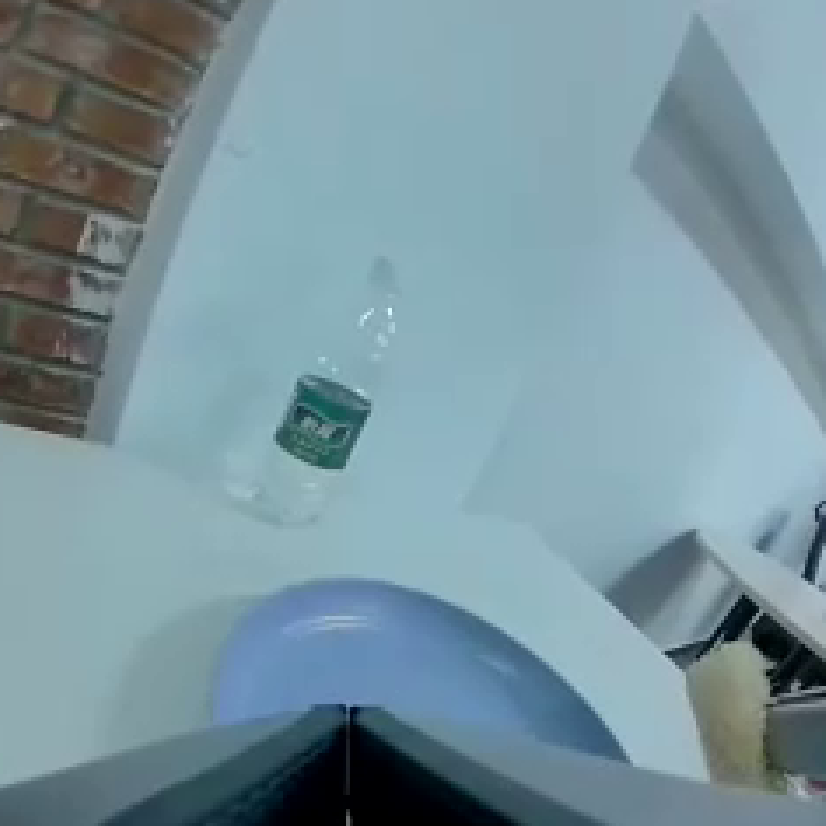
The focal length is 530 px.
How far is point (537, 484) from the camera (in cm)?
103.9
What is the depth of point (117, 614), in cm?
26.6
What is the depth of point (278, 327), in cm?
43.7
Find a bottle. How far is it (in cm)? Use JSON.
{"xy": [327, 414], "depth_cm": 39.0}
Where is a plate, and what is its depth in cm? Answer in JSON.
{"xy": [365, 642], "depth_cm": 30.7}
